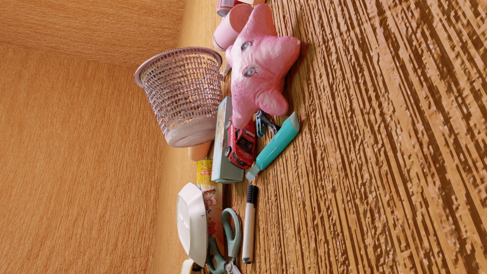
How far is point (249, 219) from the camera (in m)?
0.580
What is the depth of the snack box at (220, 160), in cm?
72.5
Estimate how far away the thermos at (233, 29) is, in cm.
81.1
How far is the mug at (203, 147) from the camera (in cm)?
103.2
